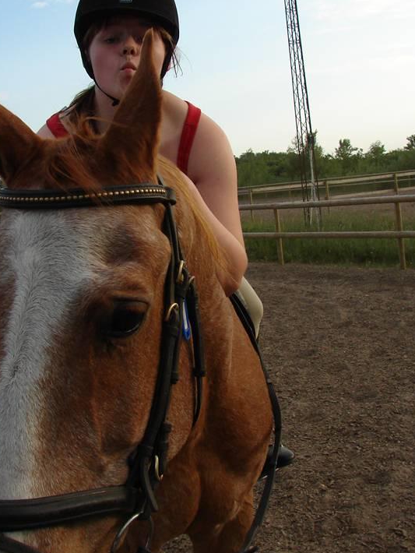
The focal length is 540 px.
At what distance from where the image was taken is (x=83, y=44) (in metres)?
2.31

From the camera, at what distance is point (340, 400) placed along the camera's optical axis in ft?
15.7

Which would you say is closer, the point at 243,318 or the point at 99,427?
the point at 99,427

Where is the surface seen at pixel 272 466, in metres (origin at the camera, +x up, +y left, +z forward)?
(-0.82, -0.28, 2.45)

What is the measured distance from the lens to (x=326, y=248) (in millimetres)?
10260

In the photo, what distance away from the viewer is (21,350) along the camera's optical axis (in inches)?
42.7

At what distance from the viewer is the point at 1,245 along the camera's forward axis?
1.21m

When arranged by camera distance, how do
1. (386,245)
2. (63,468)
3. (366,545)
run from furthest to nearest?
1. (386,245)
2. (366,545)
3. (63,468)

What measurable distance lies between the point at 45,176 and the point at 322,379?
14.5 feet

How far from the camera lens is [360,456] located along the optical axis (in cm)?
392

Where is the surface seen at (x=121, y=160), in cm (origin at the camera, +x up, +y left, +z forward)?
(29, 21, 134)

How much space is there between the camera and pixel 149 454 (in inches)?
50.1

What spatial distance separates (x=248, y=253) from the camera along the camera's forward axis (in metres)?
11.5

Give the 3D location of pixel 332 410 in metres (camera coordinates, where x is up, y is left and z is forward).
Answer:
(-1.10, -1.03, 4.63)

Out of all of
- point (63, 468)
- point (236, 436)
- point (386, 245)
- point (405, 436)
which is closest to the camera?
point (63, 468)

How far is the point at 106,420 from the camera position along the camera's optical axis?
1.17 m

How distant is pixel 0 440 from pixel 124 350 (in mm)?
304

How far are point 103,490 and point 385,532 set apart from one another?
8.20 feet

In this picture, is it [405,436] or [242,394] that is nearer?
[242,394]

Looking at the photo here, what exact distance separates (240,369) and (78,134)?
1059mm

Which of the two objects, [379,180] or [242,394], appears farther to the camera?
[379,180]

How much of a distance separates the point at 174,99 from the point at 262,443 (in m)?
1.38

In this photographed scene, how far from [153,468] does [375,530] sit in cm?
234
